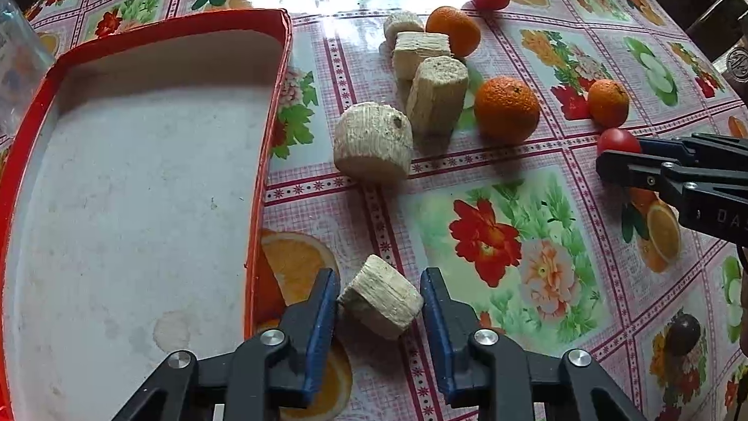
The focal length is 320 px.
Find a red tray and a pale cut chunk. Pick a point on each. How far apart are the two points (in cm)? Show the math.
Red tray: at (136, 187), depth ~ 13.3 cm
Pale cut chunk: at (381, 304), depth ~ 10.5 cm
Difference in the image plane ~ 13.6 cm
Depth difference = 13.3 - 10.5 = 2.8 cm
Distance = sqrt(difference in the image plane**2 + depth difference**2) = sqrt(13.6**2 + 2.8**2) = 13.9 cm
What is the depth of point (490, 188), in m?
0.154
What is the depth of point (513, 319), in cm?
13.0
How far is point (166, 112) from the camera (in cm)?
15.0
